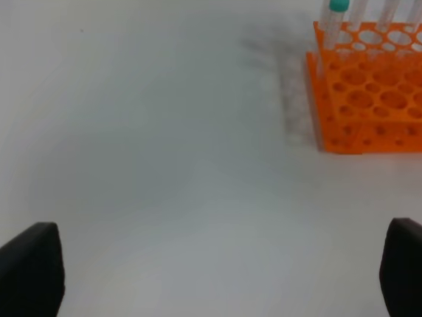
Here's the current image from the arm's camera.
Q1. Robot self-check: advance 0.2 m in gripper direction; still short of the rack at (378, 95)? (yes/no)
A1. Yes

Q2. You're trying to reach the rack at (378, 95). Move left or right?
A2. I'm going with right.

